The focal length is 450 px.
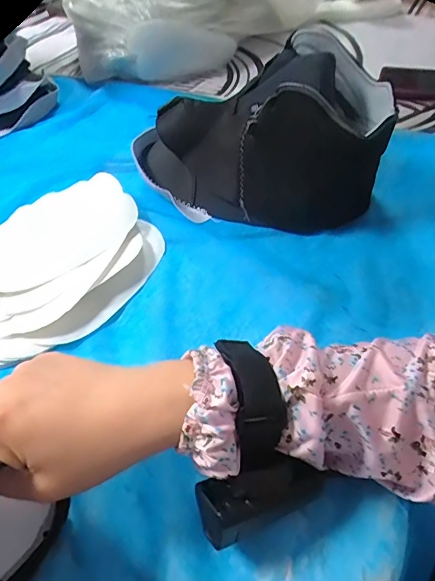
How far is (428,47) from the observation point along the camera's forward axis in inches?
23.70

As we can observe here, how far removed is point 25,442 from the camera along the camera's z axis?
0.221 m

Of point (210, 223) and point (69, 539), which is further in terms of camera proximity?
point (210, 223)

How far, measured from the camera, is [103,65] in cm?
68.6

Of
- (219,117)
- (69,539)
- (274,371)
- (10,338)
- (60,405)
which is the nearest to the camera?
(60,405)

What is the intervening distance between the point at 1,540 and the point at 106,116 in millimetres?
543

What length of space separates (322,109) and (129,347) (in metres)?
0.255

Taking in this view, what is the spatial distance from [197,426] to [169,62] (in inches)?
23.33

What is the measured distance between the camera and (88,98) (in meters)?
0.675

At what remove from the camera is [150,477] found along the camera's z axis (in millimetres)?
293

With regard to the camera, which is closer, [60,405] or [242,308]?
[60,405]

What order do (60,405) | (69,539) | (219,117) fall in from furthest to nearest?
(219,117) > (69,539) > (60,405)

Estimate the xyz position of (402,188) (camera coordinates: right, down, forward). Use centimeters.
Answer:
(19.6, -10.8, 47.4)

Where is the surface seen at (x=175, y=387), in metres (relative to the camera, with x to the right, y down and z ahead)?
(-0.022, 0.051, 0.237)

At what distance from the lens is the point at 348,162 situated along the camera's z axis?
0.396m

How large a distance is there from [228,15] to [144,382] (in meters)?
0.643

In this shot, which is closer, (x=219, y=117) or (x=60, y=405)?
(x=60, y=405)

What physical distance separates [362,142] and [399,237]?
4.23 inches

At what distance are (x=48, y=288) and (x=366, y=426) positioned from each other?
0.958ft

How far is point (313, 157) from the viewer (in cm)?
40.9

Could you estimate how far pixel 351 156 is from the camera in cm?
39.4

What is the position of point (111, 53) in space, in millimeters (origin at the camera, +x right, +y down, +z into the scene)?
(-157, -353, 669)

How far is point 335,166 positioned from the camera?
40.6 centimetres
